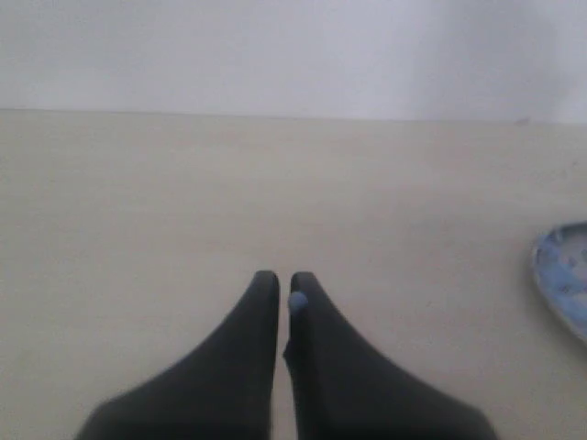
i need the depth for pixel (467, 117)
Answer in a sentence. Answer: That's 0.671 m.
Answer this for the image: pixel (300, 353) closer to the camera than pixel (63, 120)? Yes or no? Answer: yes
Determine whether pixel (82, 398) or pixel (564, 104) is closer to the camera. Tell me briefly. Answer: Looks like pixel (82, 398).
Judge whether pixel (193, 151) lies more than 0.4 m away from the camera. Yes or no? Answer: yes
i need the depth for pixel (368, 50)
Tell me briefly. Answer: Depth: 0.615 m.
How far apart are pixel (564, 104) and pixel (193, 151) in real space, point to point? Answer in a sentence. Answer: They're about 0.538 m apart.
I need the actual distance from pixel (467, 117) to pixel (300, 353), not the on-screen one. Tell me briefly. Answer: Close to 0.658 m.
